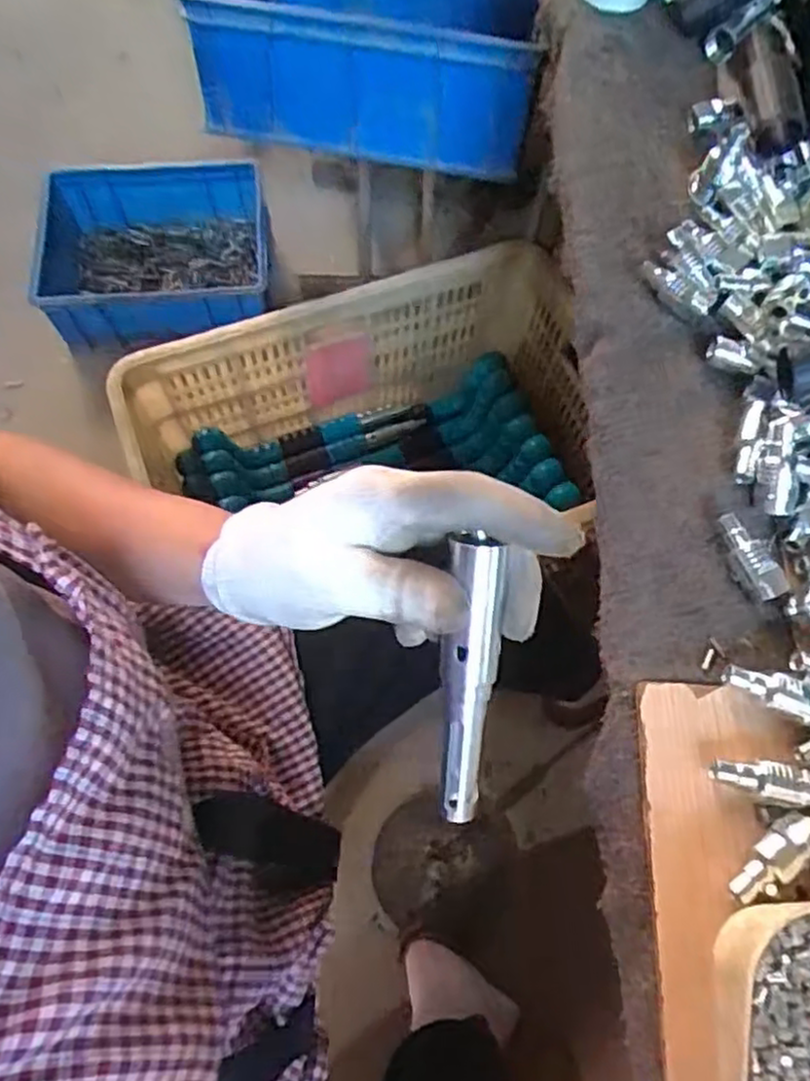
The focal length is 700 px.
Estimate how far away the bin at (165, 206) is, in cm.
105.6
